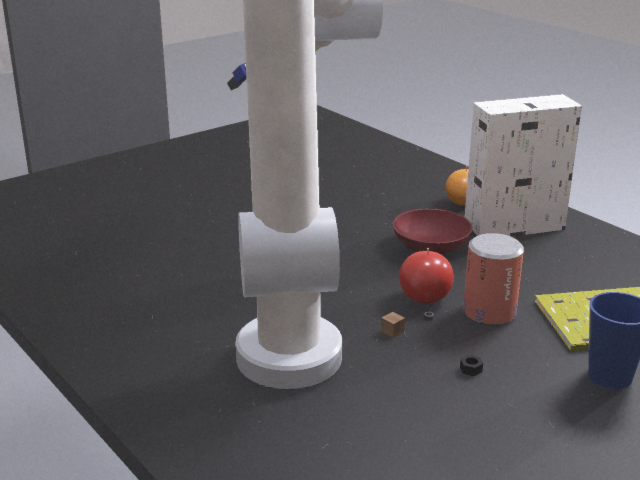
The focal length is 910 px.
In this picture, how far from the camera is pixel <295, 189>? 1.1 m
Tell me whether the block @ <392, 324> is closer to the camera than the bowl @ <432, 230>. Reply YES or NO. YES
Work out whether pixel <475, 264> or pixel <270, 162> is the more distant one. Pixel <475, 264>
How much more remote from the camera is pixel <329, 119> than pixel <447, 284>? 0.7 m
